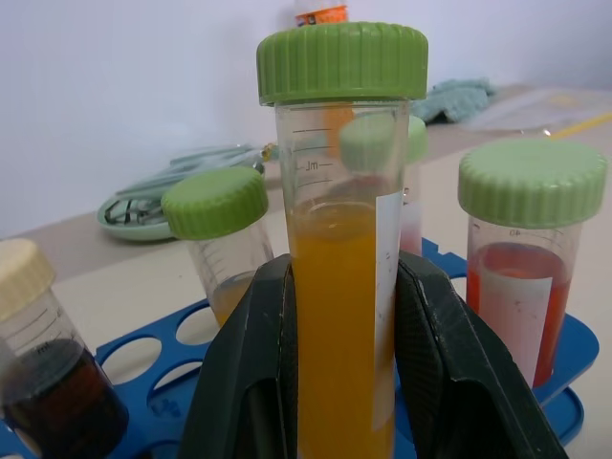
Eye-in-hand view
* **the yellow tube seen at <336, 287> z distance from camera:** 0.078 meters
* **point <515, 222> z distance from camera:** 0.093 meters
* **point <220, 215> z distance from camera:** 0.114 meters
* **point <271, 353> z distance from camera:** 0.061 meters
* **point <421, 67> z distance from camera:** 0.071 meters
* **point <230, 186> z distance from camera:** 0.120 meters
